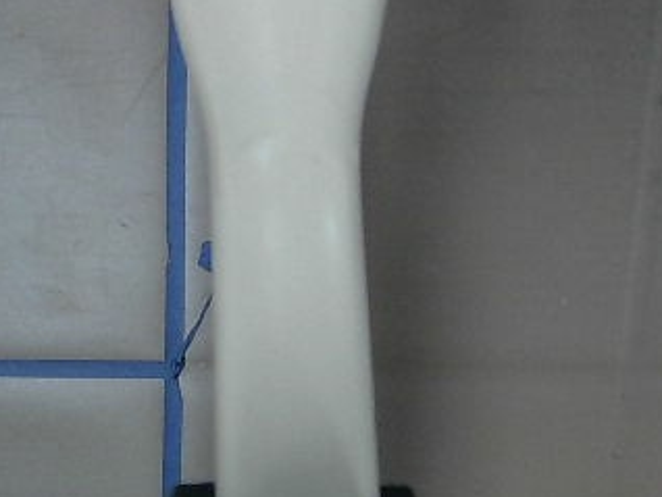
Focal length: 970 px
depth check: the surface at x=65, y=389 vs the surface at x=275, y=416, which is farther
A) the surface at x=65, y=389
B) the surface at x=275, y=416
Answer:
A) the surface at x=65, y=389
Give an estimate of the distance between the surface at x=646, y=495 and the surface at x=65, y=389.
A) 32.3 cm
B) 106.5 cm
C) 17.8 cm
D) 58.7 cm
Answer:
A) 32.3 cm
What's the depth of the surface at x=592, y=229 in this frame?
A) 51.9 cm
B) 24.0 cm
C) 11.1 cm
D) 112.1 cm
Answer:
A) 51.9 cm
Estimate the distance that separates the surface at x=552, y=381 and the surface at x=592, y=229.
A) 8.5 cm
B) 4.6 cm
C) 15.7 cm
D) 29.1 cm
Answer:
A) 8.5 cm
